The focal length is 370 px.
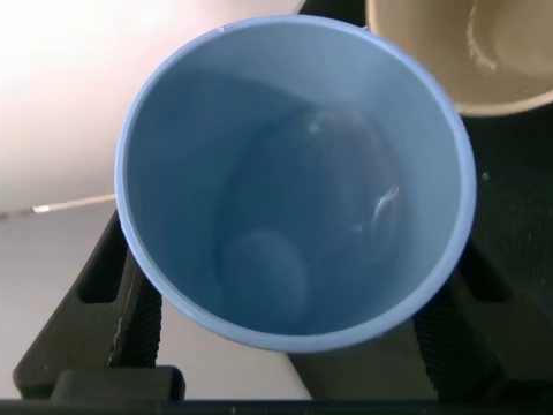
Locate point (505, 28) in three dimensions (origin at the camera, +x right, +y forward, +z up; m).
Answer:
(0.113, 0.194, 0.089)

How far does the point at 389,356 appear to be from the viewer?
279 millimetres

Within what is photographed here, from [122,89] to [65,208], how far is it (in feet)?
0.454

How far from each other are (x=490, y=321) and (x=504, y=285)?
0.039 ft

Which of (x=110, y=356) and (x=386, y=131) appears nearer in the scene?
(x=110, y=356)

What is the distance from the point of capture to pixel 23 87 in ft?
0.747

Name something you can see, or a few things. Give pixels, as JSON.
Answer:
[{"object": "light blue plastic tumbler", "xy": [296, 179]}]

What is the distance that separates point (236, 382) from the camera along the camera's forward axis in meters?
0.345

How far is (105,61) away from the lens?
245 millimetres

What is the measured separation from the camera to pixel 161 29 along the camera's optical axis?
0.819 ft

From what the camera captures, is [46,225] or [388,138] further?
[46,225]

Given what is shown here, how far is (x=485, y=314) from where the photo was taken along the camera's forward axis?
79 millimetres

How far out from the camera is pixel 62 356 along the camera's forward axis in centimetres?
6.5

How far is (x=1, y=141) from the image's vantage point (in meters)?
0.246

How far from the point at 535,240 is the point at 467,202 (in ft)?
0.539

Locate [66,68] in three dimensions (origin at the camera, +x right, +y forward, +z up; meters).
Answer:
(-0.139, 0.234, 0.092)

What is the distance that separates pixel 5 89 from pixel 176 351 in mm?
249

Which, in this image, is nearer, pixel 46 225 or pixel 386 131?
pixel 386 131
